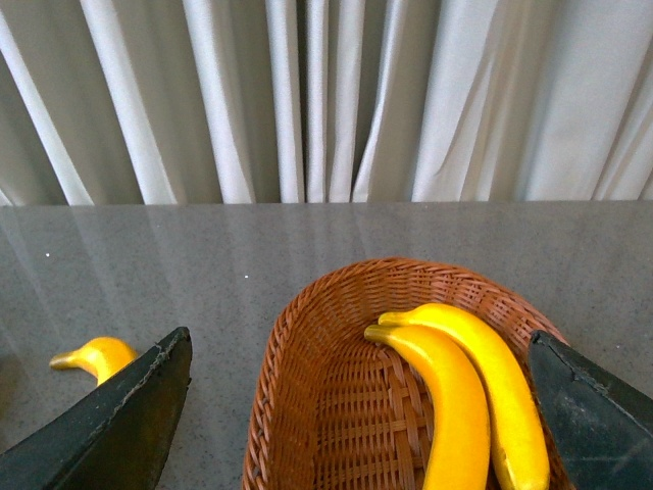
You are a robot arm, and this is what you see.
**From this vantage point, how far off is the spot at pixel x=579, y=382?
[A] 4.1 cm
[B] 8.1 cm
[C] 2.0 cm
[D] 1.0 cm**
B

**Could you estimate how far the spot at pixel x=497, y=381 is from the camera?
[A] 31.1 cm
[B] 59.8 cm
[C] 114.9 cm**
A

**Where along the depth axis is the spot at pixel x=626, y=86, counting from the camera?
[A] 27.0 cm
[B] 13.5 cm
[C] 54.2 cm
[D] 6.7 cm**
C

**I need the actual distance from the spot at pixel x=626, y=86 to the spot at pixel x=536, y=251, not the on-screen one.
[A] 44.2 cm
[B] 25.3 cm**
B

